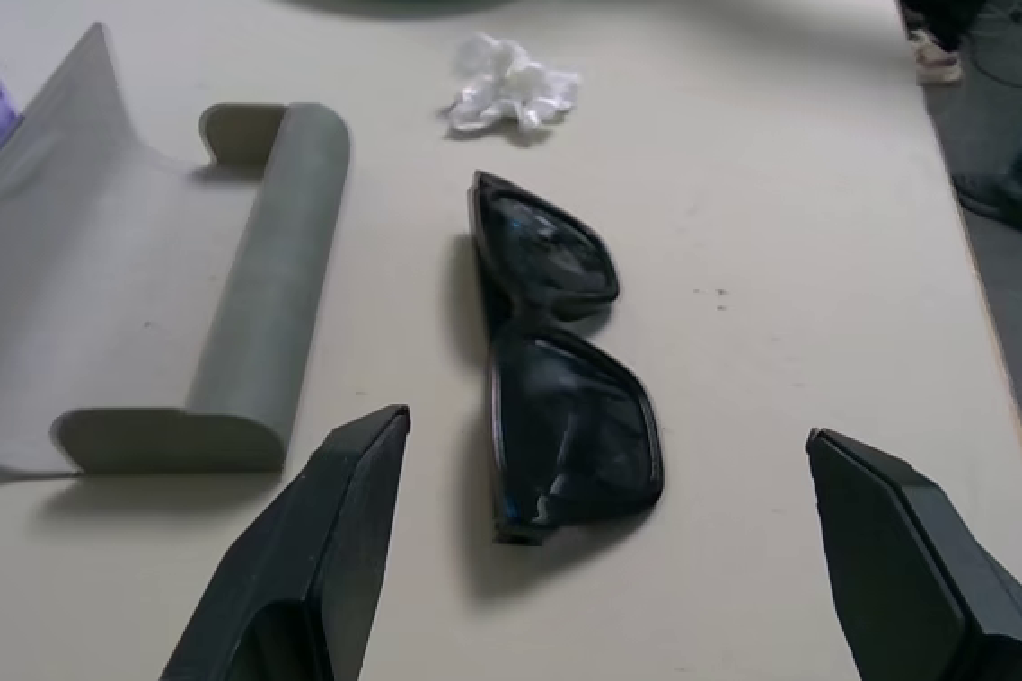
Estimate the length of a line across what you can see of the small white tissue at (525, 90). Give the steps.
Real span ~ 5.3 cm
Edge pixels: (465, 82), (575, 98)
Apparent span = sqrt((575 - 465)**2 + (98 - 82)**2) = 111 px
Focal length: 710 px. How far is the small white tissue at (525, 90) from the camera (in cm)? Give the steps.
Depth = focal length * real span / apparent span = 710 * 5.3 / 111 = 33.9 cm
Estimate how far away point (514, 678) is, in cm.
16.5
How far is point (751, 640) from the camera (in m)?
0.173
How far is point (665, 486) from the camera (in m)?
0.200
